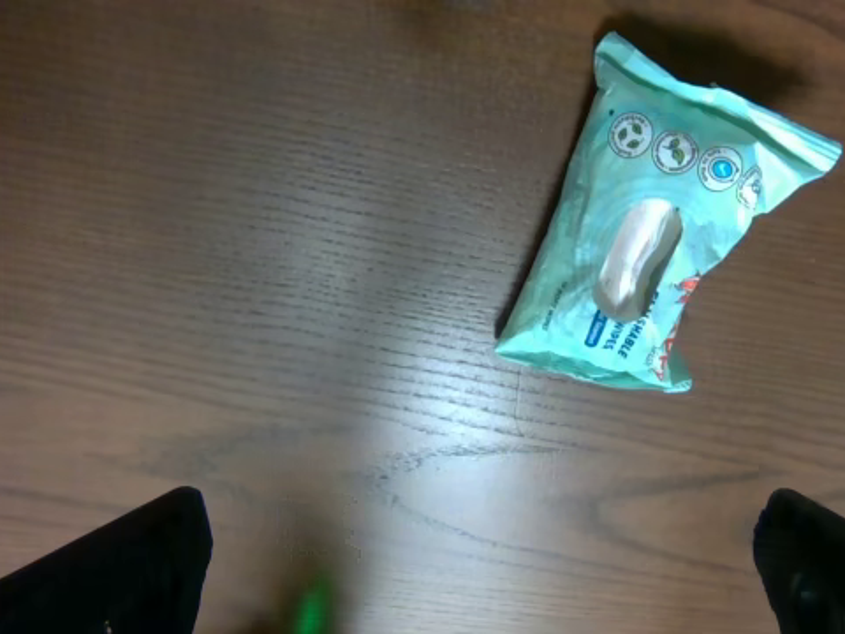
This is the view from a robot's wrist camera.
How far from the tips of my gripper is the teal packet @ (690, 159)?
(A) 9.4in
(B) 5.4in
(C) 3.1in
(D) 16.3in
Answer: B
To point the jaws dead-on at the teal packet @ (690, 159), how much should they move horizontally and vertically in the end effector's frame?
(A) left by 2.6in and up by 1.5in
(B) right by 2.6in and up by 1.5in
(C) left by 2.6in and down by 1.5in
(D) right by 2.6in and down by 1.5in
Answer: B
